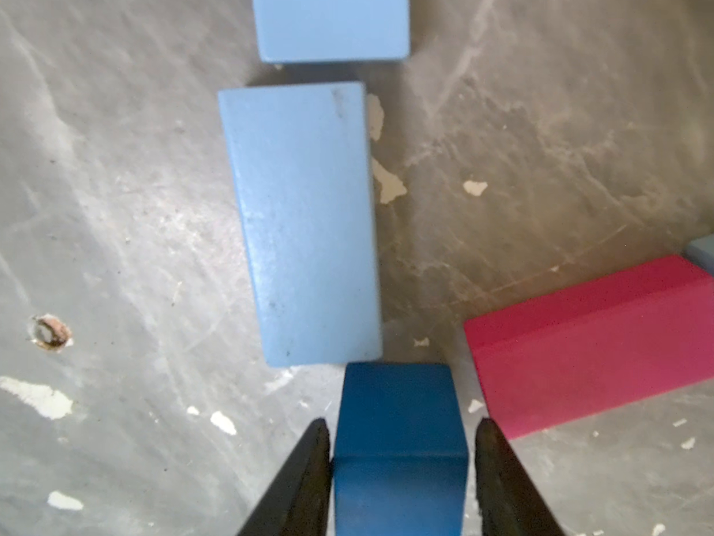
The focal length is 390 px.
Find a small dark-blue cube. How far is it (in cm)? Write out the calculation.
Position in the image: (401, 446)
Edge pixels: (333, 458), (468, 458)
Apparent size = 468 - 333 = 135 px
Real size ≈ 2.9 cm
Distance from the camera = focal length * real size / apparent size = 390 * 2.9 / 135 = 8.4 cm
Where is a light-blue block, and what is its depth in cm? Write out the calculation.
Position in the image: (297, 137)
Edge pixels: (291, 86), (314, 363)
Apparent size = sqrt((314 - 291)^2 + (363 - 86)^2) = 278 px
Real size ≈ 5.8 cm
Distance from the camera = focal length * real size / apparent size = 390 * 5.8 / 278 = 8.1 cm
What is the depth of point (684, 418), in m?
0.122
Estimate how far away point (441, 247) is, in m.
0.101
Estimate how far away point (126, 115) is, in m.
0.088
